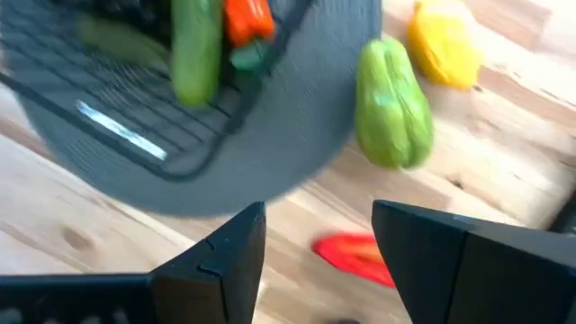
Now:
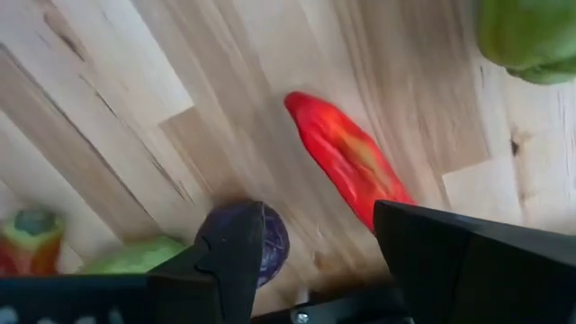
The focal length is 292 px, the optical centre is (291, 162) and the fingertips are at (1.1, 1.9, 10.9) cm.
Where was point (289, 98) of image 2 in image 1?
[312, 246]
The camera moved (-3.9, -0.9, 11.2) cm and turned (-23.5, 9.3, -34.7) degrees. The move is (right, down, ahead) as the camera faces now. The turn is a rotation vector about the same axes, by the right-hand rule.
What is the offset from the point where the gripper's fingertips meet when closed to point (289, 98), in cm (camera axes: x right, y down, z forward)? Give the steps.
Same point in image 1: (312, 246)
Lens distortion: small
Corrected for the turn = (312, 246) rotated by (23.5, -9.3, 34.7) degrees = (251, 114)
Shift in x = 251 − 289 = -38 px
Pixels from centre = 251 − 291 = -40 px
Depth = (focal length × move right − pixels from centre × move ahead) / shift = (292 × (-3.9) − (-40) × 11.2) / (-38) = (-1138.8 − (-448)) / (-38) = -690.8 / (-38) = 18.2 cm
Right of the camera = (x − centre x) × depth / focal length = (289 − 291) × 18.2 / 292 = -0.1 cm
Down from the camera = (y − centre y) × depth / focal length = (98 − 162) × 18.2 / 292 = -4.0 cm
Offset = (right, down, depth) − fingertips = (-0.1, -4.0, 18.2) − (1.1, 1.9, 10.9) = (-1.2, -5.9, 7.3) cm
Would the fingertips close on that exact spot? no
